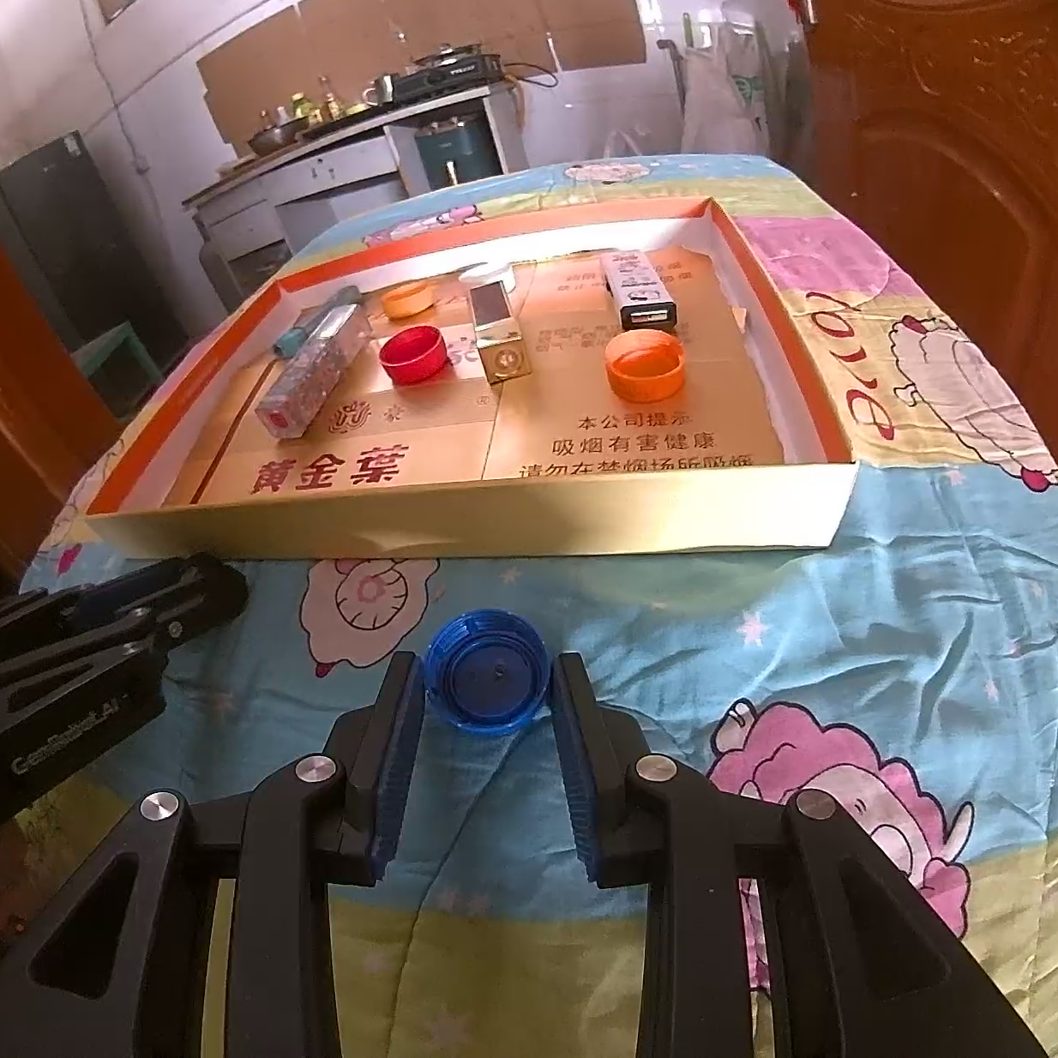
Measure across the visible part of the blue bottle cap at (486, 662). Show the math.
Real size ≈ 3.0 cm
Opposite edges: (481, 734), (491, 609)
Size in the image = √((491 − 481)² + (734 − 609)²) = 125 px
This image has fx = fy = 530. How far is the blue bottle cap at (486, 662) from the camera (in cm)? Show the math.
Depth = focal length × real size ÷ size in the image = 530 × 3.0 ÷ 125 = 12.7 cm
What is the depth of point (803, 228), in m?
0.270
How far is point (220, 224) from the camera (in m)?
1.562
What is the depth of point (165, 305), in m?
2.265
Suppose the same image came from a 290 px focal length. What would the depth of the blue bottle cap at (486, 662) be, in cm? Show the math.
Depth = focal length × real size ÷ size in the image = 290 × 3.0 ÷ 125 = 7.0 cm
